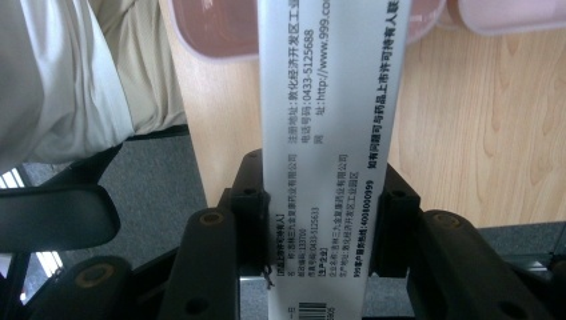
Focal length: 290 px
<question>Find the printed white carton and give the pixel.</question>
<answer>327,100</answer>
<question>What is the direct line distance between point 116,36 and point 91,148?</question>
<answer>16.5 cm</answer>
